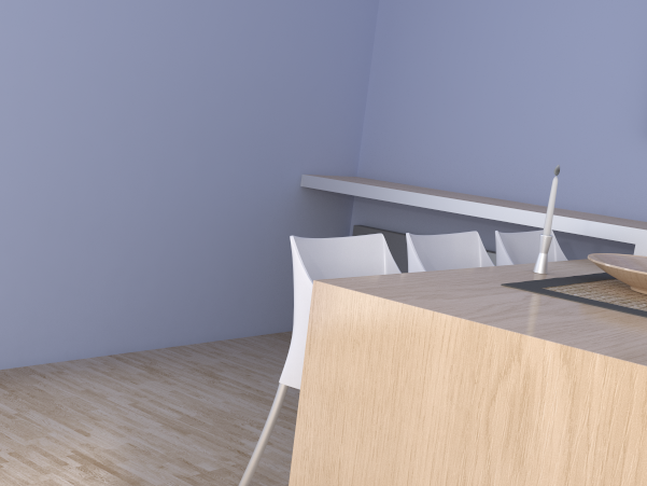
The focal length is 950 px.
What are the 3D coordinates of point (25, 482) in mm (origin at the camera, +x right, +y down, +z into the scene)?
(-867, 695, 2692)

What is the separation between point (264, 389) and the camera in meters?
3.95

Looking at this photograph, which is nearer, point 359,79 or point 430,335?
point 430,335

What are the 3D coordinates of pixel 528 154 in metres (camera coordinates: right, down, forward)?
(0.97, -0.42, 4.66)

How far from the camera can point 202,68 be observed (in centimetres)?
432

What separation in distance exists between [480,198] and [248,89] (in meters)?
1.22

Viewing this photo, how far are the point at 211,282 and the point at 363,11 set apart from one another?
1674mm

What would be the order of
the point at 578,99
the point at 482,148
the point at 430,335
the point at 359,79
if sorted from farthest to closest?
the point at 359,79
the point at 482,148
the point at 578,99
the point at 430,335

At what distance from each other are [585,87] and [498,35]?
0.53 metres

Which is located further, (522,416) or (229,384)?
(229,384)

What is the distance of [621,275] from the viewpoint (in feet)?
9.35

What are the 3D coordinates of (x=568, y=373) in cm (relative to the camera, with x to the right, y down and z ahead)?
(51, 27, 203)

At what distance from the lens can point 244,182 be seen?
15.3ft

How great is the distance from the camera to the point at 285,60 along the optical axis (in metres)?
4.73

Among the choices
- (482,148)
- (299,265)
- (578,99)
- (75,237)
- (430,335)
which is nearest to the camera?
(430,335)

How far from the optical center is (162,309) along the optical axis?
4371 mm

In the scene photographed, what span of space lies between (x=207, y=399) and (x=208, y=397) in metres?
0.03

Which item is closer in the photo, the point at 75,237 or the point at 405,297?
the point at 405,297

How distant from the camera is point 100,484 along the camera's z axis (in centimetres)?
275

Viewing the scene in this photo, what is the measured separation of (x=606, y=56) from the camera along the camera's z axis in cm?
442

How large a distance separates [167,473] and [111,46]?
187cm

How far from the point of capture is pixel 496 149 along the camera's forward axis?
4768mm

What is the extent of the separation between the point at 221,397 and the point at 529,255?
1.35 m
